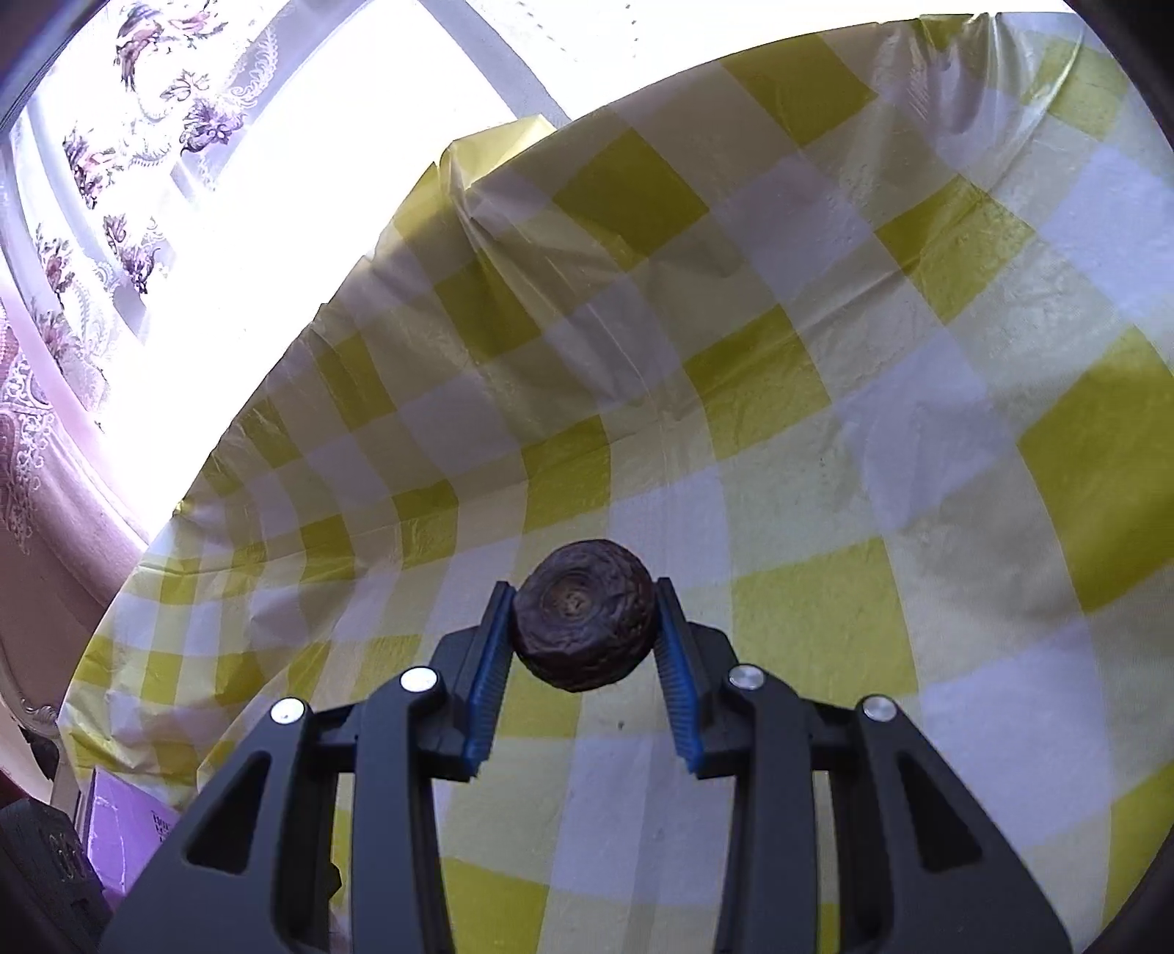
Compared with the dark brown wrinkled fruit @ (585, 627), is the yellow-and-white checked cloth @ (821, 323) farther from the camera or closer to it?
farther
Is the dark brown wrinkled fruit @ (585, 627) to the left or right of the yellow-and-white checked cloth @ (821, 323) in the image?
left
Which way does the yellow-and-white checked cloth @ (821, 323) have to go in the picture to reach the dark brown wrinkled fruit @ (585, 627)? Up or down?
down
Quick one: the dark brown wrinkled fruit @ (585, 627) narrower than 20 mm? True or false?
false
